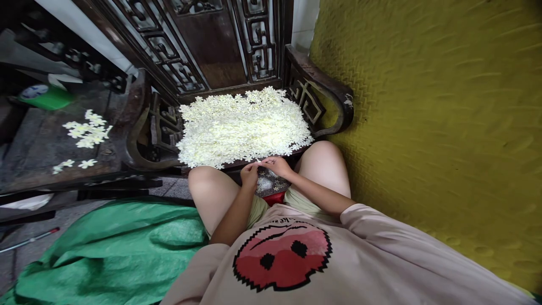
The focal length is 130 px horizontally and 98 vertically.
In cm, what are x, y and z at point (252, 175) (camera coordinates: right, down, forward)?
(-4.5, 9.1, 41.3)

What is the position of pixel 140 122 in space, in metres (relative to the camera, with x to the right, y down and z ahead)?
(-0.366, -0.115, 0.386)

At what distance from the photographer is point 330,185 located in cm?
41.1

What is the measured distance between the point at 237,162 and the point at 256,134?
0.181 m

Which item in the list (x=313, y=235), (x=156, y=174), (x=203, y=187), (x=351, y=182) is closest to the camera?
(x=313, y=235)

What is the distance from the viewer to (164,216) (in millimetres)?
552

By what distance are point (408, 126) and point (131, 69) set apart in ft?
3.067

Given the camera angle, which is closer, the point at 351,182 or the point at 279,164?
the point at 279,164

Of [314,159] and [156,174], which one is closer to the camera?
[314,159]

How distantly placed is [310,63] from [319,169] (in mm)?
491

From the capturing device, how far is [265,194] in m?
0.834

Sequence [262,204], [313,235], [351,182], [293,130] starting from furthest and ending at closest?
[293,130] > [351,182] > [262,204] > [313,235]

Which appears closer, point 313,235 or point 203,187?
point 313,235

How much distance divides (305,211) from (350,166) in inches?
10.23

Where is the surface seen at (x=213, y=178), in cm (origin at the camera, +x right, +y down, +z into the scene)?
(-16.1, 10.4, 40.3)

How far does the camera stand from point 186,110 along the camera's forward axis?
655mm

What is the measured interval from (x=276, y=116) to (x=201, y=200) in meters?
0.455

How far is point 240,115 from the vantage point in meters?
0.536

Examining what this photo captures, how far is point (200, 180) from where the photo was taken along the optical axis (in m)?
0.394

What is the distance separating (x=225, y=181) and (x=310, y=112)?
47.7 cm

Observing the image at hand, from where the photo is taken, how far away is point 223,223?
13.09 inches

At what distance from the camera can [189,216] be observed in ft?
1.676

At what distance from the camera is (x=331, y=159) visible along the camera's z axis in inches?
16.63
